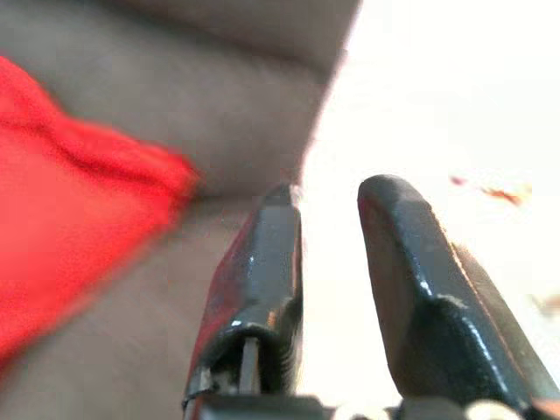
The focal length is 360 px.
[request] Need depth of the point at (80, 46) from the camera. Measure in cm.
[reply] 41.2
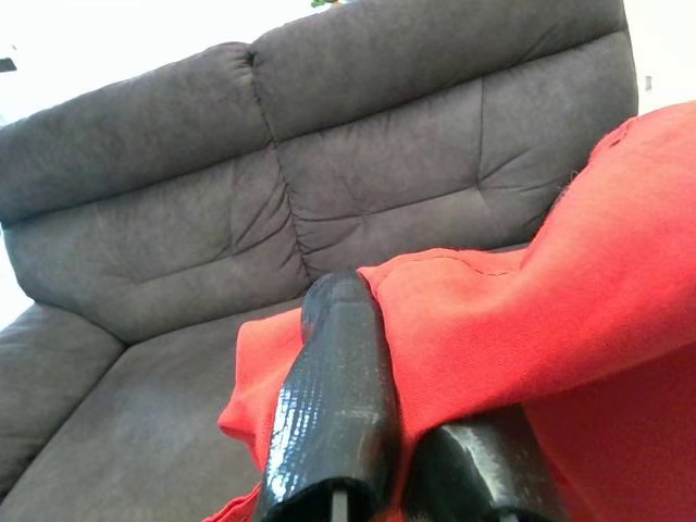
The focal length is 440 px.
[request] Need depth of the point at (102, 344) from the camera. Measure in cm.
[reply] 95.5
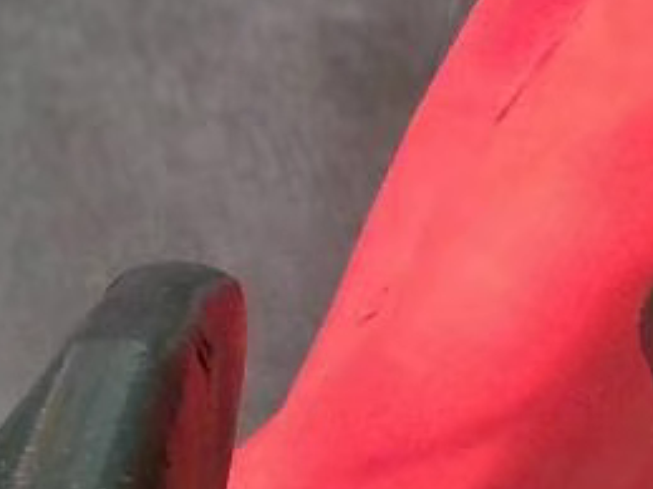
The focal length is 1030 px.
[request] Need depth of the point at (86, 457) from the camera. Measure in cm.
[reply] 6.6
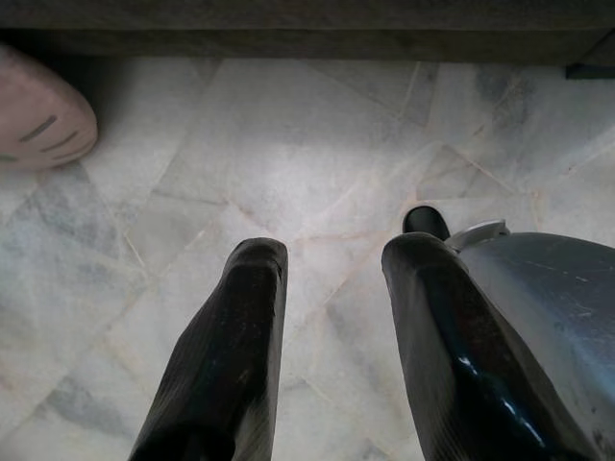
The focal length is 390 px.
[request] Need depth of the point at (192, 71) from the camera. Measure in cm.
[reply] 71.1
